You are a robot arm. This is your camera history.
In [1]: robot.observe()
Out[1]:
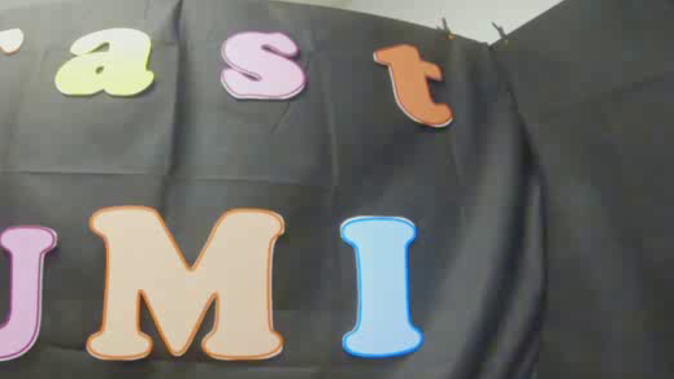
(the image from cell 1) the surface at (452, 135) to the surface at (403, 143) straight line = 6 inches
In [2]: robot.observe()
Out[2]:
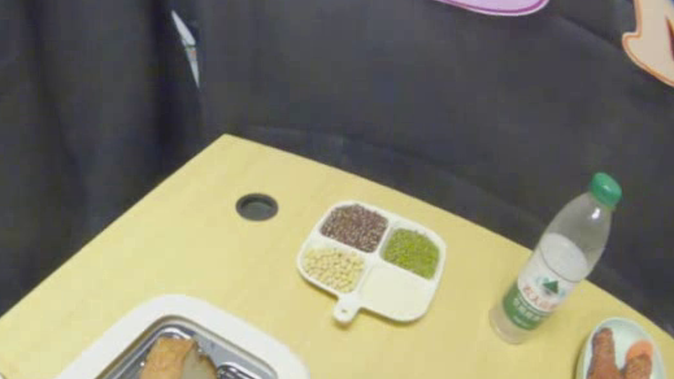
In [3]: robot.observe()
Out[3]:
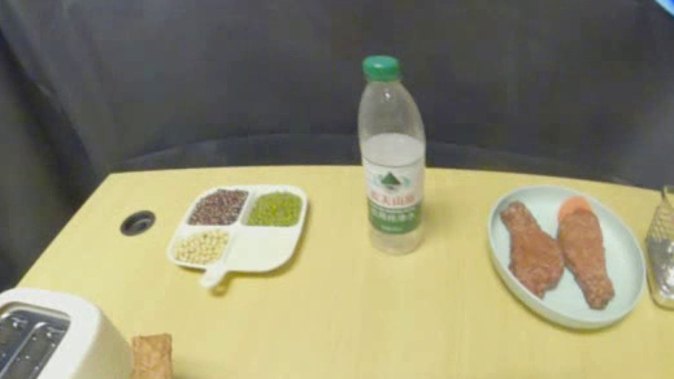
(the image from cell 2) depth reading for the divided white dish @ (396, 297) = 17 inches
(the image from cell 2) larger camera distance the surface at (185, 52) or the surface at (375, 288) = the surface at (185, 52)
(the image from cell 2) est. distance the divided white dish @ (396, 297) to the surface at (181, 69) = 22 inches
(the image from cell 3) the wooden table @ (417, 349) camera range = 14 inches
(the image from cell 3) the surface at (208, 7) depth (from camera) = 23 inches
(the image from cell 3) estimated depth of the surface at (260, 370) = 13 inches
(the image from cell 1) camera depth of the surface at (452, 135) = 40 inches
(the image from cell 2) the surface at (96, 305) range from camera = 15 inches
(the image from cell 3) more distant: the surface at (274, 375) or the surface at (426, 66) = the surface at (426, 66)
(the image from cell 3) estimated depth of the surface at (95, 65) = 26 inches
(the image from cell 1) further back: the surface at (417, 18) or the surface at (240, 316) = the surface at (417, 18)
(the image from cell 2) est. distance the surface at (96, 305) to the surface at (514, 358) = 19 inches
